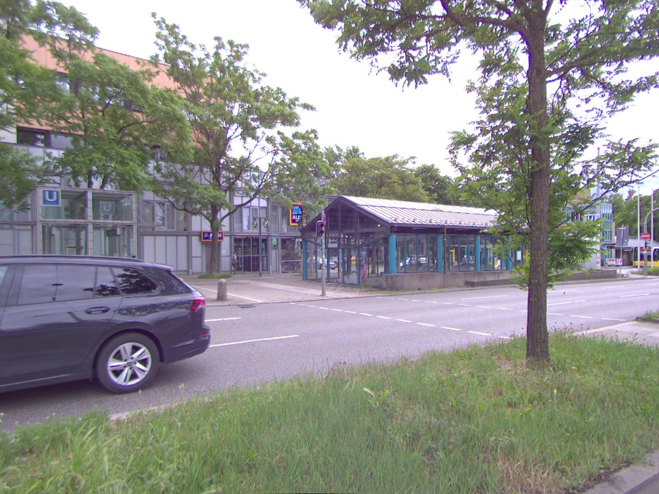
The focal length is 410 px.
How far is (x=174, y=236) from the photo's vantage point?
28.5 meters

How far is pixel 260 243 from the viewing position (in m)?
27.6

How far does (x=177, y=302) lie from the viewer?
4668mm

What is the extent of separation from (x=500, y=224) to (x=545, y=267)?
66 cm

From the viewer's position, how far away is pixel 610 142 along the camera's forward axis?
4731 mm

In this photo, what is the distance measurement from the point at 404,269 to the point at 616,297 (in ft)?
26.9

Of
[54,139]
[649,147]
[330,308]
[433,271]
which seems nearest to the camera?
[649,147]

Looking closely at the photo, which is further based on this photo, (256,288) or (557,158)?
(256,288)

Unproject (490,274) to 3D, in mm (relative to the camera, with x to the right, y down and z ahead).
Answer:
(9394, 1549, 24053)

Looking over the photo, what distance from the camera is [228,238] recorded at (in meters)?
31.1

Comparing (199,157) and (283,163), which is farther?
(199,157)

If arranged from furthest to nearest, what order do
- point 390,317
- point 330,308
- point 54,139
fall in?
1. point 54,139
2. point 330,308
3. point 390,317

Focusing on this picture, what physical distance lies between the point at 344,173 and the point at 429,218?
40.3 ft

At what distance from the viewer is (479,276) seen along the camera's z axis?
22988mm

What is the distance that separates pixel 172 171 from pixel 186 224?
6050 millimetres

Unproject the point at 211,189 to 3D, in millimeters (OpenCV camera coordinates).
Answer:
(-6232, -2895, 21087)

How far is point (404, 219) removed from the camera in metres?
19.6

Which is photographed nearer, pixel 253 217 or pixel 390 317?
pixel 390 317

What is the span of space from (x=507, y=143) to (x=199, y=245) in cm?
2790

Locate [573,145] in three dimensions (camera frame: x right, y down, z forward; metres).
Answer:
(2.57, -1.02, 4.39)

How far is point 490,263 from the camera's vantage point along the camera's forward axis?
24.6 metres

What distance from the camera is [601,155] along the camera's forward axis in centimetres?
496

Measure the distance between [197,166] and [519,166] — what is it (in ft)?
72.9
